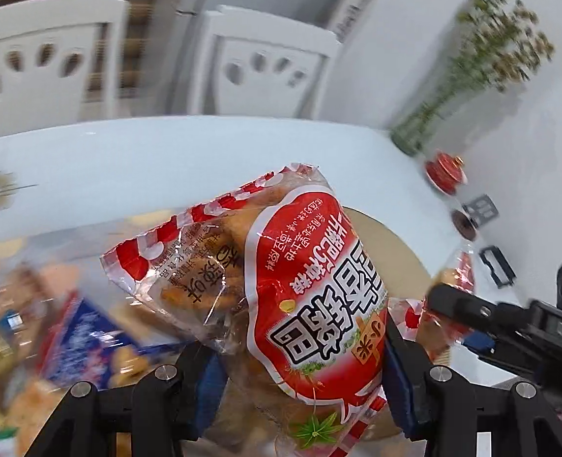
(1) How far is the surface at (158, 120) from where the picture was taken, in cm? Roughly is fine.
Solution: 44 cm, roughly.
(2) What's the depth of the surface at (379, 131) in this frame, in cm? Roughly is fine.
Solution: 77 cm from the camera.
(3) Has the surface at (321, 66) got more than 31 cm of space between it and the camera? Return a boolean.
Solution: True
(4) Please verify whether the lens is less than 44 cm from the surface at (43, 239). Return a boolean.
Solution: True
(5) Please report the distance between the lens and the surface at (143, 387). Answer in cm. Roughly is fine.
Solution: I'd estimate 7 cm.
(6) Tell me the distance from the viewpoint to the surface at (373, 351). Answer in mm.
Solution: Maybe 92 mm.
